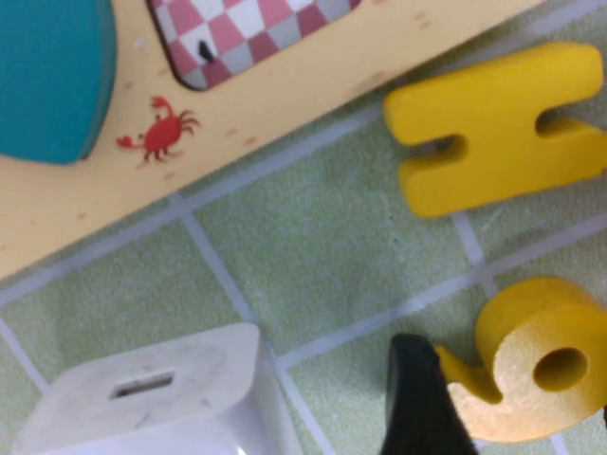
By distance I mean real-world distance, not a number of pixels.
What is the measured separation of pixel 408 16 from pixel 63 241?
0.074m

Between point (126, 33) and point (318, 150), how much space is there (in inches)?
1.51

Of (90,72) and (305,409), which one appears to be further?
(305,409)

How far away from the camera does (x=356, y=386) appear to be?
4.98 inches

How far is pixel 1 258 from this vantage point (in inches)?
4.35

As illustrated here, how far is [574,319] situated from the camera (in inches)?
4.24

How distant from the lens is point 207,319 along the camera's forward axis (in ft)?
0.397

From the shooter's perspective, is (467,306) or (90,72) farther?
(467,306)

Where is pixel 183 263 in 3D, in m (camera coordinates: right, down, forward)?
(-0.025, 0.006, 0.117)

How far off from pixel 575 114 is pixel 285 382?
79mm

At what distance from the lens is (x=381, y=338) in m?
0.122

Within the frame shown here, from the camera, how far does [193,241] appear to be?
0.377 ft

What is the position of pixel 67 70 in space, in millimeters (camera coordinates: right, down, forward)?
(-37, -26, 91)

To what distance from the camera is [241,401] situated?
10.0 cm

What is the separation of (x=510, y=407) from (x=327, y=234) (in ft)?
0.162

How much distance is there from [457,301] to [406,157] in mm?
33

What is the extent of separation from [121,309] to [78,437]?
0.028 m

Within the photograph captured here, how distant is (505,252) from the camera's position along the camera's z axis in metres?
0.115

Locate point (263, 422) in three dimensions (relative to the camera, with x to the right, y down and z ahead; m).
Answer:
(-0.008, 0.034, 0.104)

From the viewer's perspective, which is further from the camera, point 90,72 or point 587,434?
point 587,434

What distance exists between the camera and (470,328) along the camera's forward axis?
12.1 cm
